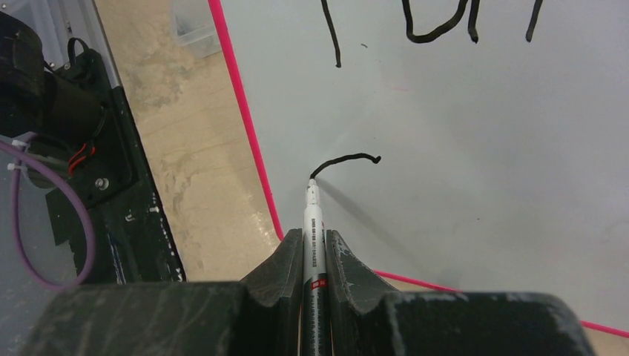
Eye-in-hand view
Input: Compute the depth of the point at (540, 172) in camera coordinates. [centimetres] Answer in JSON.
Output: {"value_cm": 15.0}
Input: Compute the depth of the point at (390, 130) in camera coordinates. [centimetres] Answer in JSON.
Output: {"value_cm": 16.0}
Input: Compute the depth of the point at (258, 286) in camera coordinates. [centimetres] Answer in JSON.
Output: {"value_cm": 8.0}
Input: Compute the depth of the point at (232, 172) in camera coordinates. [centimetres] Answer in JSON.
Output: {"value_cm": 32.5}
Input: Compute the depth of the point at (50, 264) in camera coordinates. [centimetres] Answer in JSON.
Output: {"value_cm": 35.0}
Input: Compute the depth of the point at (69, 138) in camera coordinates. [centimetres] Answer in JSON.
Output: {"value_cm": 34.1}
